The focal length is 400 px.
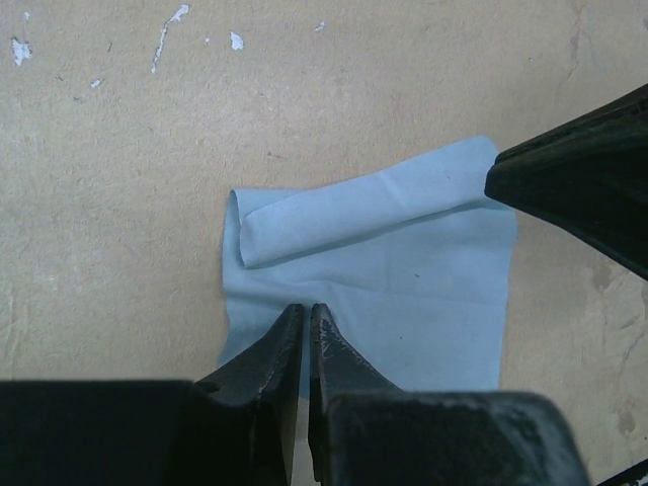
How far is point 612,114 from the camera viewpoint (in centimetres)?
10.5

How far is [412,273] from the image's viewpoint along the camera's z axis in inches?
6.78

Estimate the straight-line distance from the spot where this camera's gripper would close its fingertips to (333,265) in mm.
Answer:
23

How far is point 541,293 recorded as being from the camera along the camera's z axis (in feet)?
0.648

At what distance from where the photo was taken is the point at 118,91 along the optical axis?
137 millimetres

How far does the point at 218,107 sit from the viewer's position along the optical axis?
0.488 ft

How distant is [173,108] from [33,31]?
0.048 metres

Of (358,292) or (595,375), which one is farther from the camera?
(595,375)

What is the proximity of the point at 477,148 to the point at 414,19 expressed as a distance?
67 millimetres

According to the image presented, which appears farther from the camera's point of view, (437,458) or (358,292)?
(358,292)

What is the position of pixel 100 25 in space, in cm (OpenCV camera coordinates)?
(-8.0, -7.7, 13.7)

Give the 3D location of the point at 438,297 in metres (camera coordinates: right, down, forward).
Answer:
(0.049, 0.023, 0.176)

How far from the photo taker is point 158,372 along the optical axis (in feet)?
0.446

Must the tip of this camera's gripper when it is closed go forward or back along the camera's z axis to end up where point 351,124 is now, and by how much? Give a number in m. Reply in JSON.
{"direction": "forward", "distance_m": 0.019}

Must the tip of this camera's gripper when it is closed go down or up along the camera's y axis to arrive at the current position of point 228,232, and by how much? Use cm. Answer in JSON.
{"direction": "up", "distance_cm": 3.0}

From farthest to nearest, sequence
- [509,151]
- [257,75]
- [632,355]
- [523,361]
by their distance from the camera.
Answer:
[632,355] → [523,361] → [257,75] → [509,151]

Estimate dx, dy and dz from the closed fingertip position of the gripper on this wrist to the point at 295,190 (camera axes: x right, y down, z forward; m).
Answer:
(-0.005, -0.047, 0.009)

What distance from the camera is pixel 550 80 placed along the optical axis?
8.26 inches

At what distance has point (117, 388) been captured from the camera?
0.034m

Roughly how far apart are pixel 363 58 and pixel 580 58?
0.137 m

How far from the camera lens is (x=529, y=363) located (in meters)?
0.192

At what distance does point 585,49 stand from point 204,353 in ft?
0.839

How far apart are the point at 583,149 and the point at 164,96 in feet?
0.450

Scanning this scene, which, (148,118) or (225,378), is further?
(148,118)

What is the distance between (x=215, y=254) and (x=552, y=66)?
20.3 centimetres

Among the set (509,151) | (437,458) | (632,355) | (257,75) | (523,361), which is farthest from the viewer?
(632,355)

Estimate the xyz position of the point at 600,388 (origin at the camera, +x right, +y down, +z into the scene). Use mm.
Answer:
(145, 76, 208)
